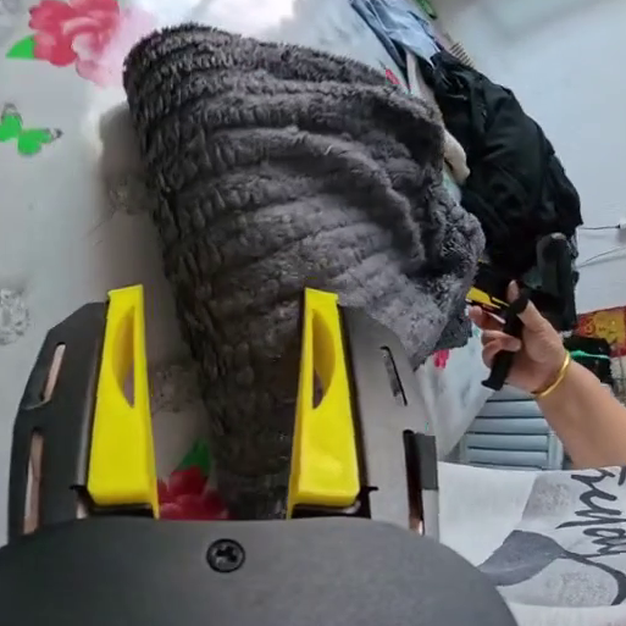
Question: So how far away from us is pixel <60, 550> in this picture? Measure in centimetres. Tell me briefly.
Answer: That's 3.9 cm.

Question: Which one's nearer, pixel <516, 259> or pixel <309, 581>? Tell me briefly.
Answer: Pixel <309, 581>, it seems.

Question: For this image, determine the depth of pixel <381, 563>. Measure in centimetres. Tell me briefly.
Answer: 5.1 cm, roughly.

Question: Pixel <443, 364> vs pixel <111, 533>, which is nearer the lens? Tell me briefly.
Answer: Pixel <111, 533> is nearer.

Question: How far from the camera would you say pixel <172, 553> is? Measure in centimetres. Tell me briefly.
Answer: Maybe 4.5 cm.

